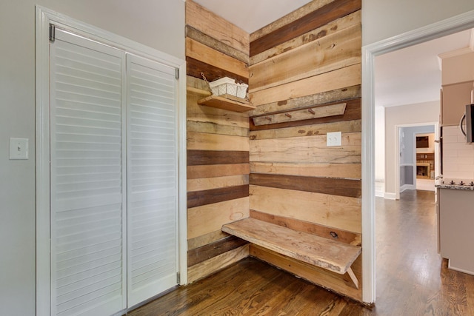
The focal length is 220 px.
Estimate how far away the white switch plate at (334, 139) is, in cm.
186.7
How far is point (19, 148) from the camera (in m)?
1.222
